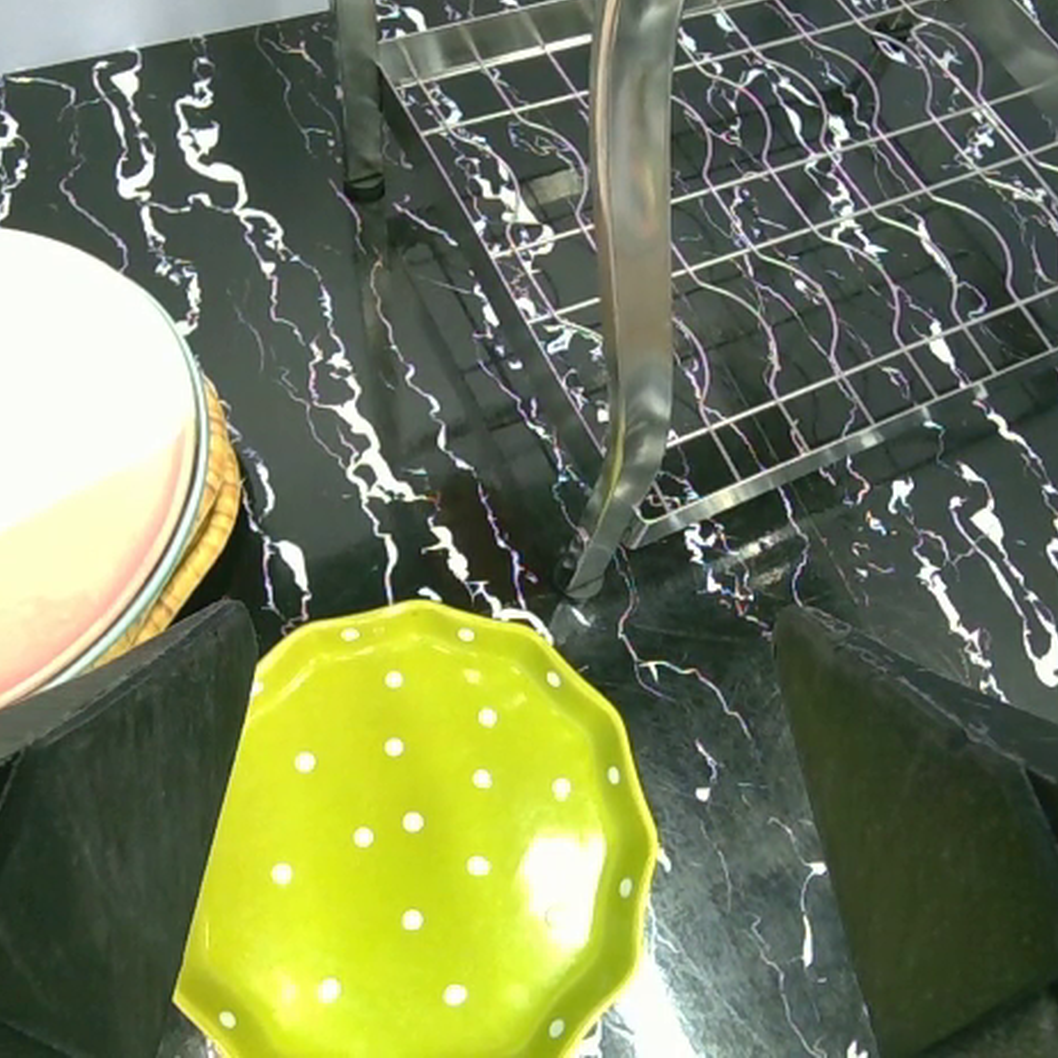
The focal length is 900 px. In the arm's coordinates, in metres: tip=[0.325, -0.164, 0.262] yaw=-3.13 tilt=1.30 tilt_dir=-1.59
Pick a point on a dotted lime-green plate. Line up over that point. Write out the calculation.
Dotted lime-green plate: at (417, 839)
Spot straight below the gripper: (459, 808)
Offset right in the image ≈ -0.016 m
Offset up in the image ≈ -0.013 m
Image right, in the arm's axes = (cos(yaw), sin(yaw)) = (cos(-3.13), sin(-3.13)) = (-1.000, -0.012)
Image up, in the arm's axes = (-sin(yaw), cos(yaw)) = (0.012, -1.000)
Move = offset right × image right + offset up × image up = -0.016 × (-1.000, -0.012) + (-0.013) × (0.012, -1.000) = (0.016, 0.013) m
Target = tip + move = (0.325, -0.164) + (0.016, 0.013) = (0.341, -0.151) m
Distance to move = √(0.016² + 0.013²) = 0.021 m
Lined up already (within 0.02 m)? 0.021 ≥ 0.02, so no
